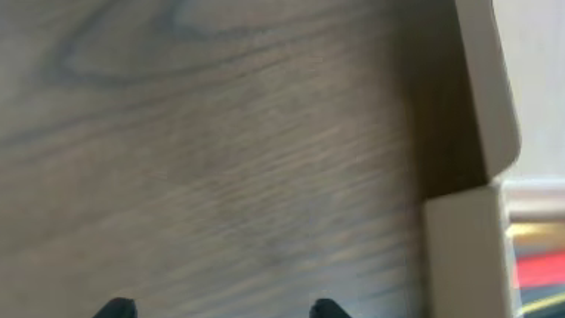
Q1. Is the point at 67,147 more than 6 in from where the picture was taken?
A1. yes

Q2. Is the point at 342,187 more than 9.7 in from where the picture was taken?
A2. yes

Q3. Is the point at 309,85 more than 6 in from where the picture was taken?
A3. yes

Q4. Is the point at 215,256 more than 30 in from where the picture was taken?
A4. no

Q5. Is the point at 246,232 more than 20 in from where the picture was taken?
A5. no

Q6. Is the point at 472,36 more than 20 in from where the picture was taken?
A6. no

